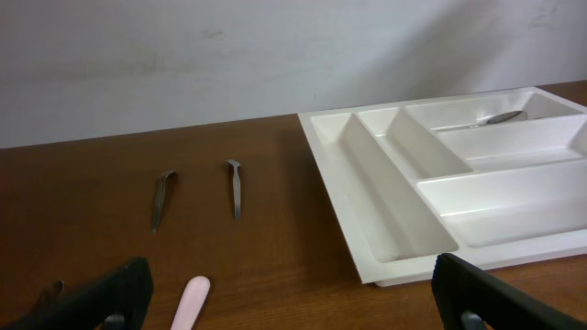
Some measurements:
* **the surface at (370, 95) depth value:** 63 centimeters
* **deeper object, the surface at (142, 16) vs the surface at (536, 306):** The surface at (142, 16)
* **depth of the surface at (137, 225):** 36 centimeters
* **closer: the surface at (189, 269) or the surface at (221, 185):** The surface at (189, 269)
* **the surface at (229, 94) depth from viewpoint:** 59 centimeters
